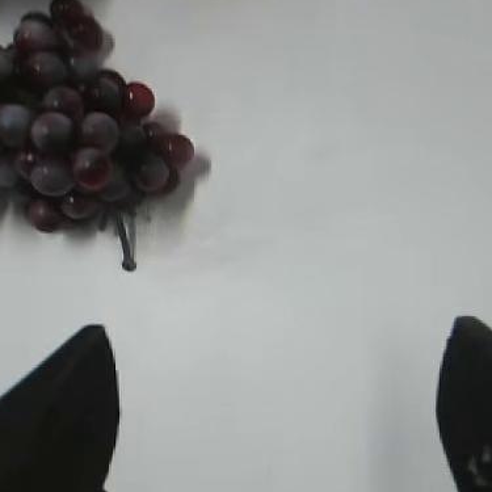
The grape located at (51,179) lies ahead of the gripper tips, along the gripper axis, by 15.3 centimeters.
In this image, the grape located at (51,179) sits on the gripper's left.
